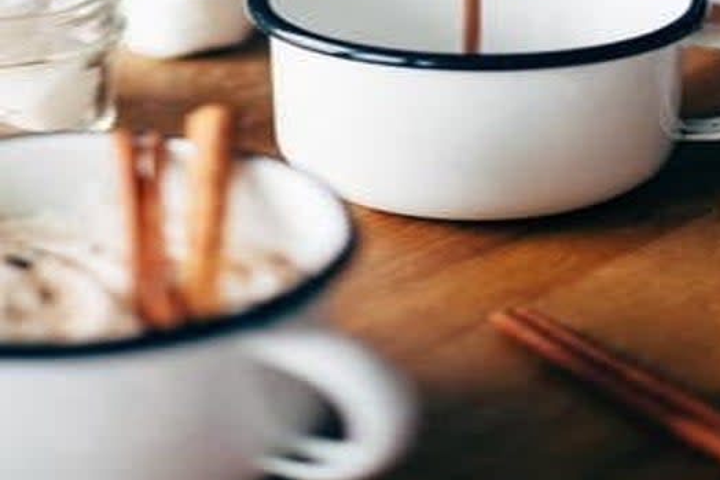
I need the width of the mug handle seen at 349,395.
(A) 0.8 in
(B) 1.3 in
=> (B) 1.3 in
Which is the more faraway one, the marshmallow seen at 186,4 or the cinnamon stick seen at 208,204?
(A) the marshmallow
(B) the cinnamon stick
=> (A) the marshmallow
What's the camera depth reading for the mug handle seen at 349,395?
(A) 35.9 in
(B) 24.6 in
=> (B) 24.6 in
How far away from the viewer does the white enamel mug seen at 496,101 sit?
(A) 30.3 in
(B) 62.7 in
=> (A) 30.3 in
